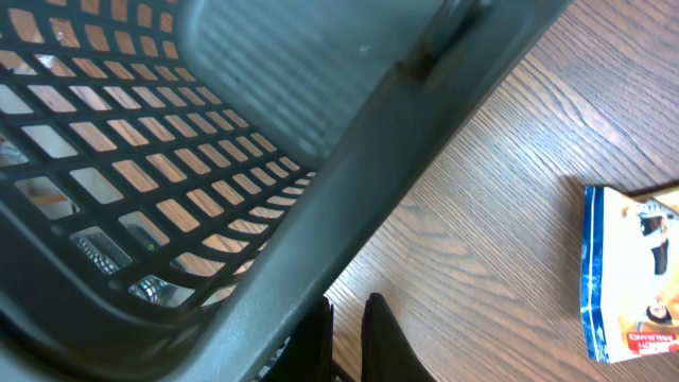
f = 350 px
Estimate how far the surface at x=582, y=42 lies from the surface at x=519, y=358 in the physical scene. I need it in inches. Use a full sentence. The segment joining the surface at x=519, y=358 and the surface at x=582, y=42 has a length of 11.6 in.
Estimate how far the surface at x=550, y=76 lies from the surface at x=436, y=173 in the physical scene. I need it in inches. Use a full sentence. The segment joining the surface at x=436, y=173 and the surface at x=550, y=76 has a length of 4.8 in.
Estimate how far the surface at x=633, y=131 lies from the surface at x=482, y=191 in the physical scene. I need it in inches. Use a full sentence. The segment joining the surface at x=482, y=191 and the surface at x=633, y=131 has a length of 4.9 in.
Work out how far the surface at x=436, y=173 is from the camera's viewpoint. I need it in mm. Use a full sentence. Measured from the camera, the surface at x=436, y=173 is 330 mm away.
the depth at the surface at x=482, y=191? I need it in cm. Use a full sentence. The surface at x=482, y=191 has a depth from the camera of 32.0 cm.
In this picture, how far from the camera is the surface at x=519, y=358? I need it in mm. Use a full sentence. The z-distance from the camera to the surface at x=519, y=358 is 341 mm.
